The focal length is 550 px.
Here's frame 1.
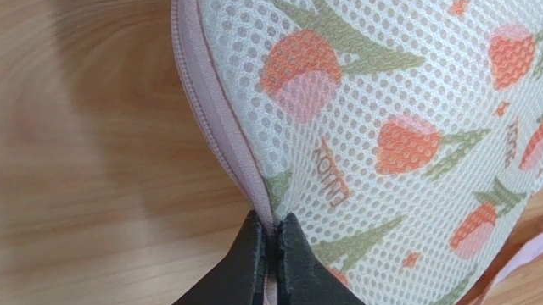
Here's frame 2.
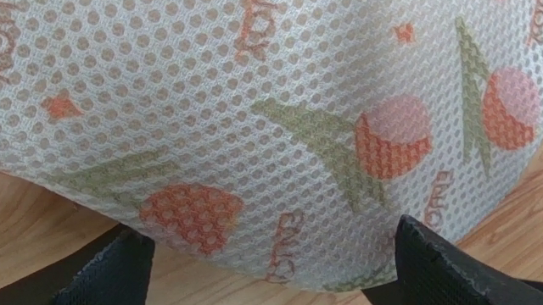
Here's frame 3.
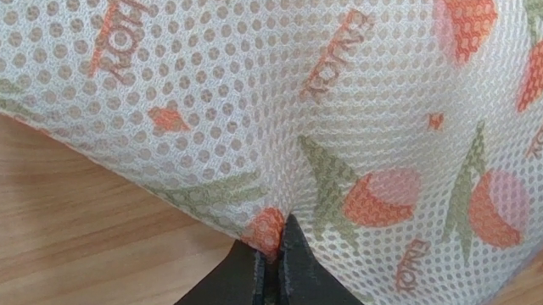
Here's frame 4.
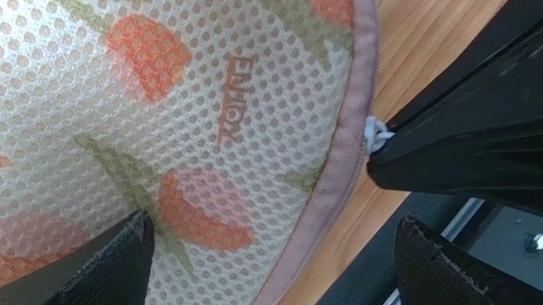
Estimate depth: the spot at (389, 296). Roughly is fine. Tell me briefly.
Maybe 189 millimeters.
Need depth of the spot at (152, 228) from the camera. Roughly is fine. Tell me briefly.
About 146 millimeters.
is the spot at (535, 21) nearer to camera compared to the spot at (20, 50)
Yep
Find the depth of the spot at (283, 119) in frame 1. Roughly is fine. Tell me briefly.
136 millimeters, roughly.
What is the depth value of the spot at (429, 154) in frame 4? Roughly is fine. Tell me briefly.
Depth: 127 millimeters.
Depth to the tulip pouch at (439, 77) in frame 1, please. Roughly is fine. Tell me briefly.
Looks like 158 millimeters.
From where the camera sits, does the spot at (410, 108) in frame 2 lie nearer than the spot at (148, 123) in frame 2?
Nope
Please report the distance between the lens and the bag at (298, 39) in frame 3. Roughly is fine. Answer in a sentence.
Its depth is about 128 millimeters.
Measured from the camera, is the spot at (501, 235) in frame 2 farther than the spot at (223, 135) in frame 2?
Yep
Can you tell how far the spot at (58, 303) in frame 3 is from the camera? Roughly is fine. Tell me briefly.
154 millimeters.
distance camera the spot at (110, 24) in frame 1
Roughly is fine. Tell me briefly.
Estimated at 174 millimeters.
